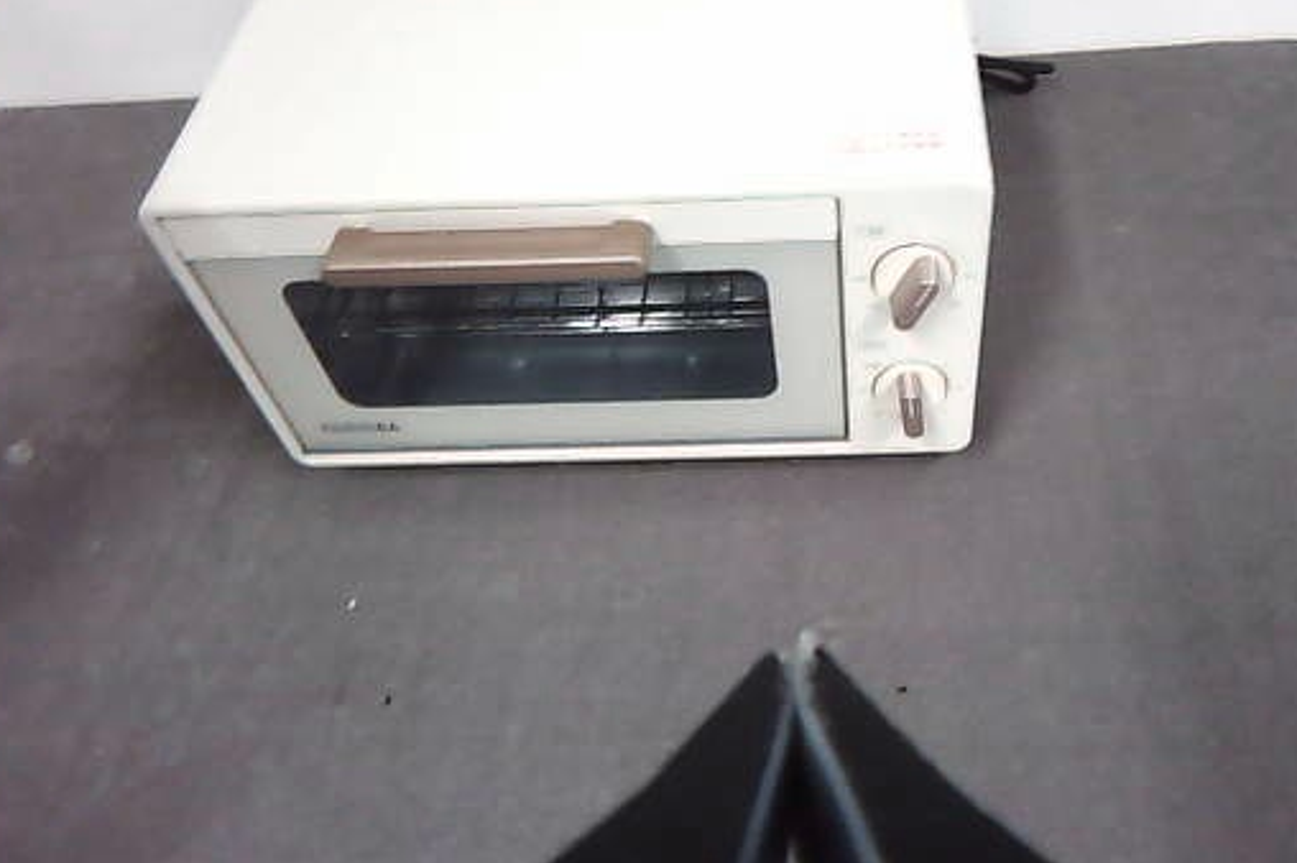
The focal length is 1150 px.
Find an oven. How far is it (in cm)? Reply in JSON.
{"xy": [608, 52], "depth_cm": 53.8}
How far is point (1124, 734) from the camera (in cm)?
53.8
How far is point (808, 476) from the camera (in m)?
0.637
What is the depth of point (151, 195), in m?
0.485
